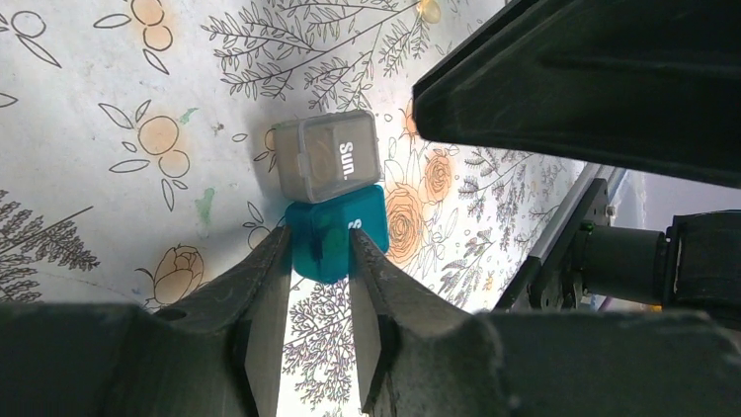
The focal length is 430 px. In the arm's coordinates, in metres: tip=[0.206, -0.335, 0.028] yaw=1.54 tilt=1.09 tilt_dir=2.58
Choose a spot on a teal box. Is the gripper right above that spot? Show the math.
Teal box: at (320, 221)
Spot straight below the gripper: (317, 237)
Gap right in the image ≈ -0.004 m
Gap up in the image ≈ 0.007 m
Image right, in the arm's axes = (cos(yaw), sin(yaw)) = (cos(1.54), sin(1.54)) = (0.031, 1.000)
Image up, in the arm's axes = (-sin(yaw), cos(yaw)) = (-1.000, 0.031)
Move = gap right × image right + gap up × image up = -0.004 × (0.031, 1.000) + 0.007 × (-1.000, 0.031) = (-0.007, -0.004) m
Target = tip + move = (0.206, -0.335) + (-0.007, -0.004) = (0.199, -0.339) m
Distance to move = √((-0.007)² + (-0.004)²) = 0.008 m
Lined up (within 0.02 m)? 0.008 < 0.02, so yes
